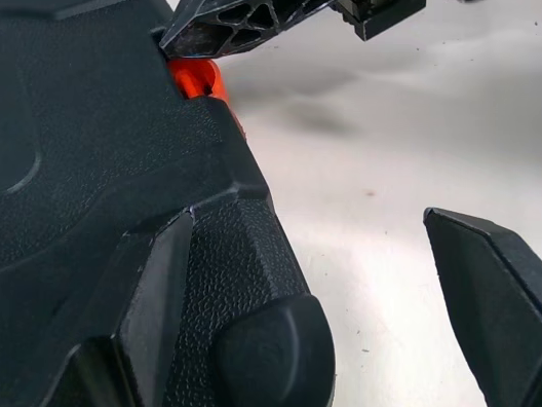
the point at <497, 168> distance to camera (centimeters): 17.8
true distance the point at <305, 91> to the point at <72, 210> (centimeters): 12.4
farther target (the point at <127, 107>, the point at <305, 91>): point at <305, 91>
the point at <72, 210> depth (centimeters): 10.9
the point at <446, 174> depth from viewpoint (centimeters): 17.6
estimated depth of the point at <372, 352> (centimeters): 14.0
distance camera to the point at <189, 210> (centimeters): 10.4
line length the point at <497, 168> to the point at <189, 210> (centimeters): 14.4
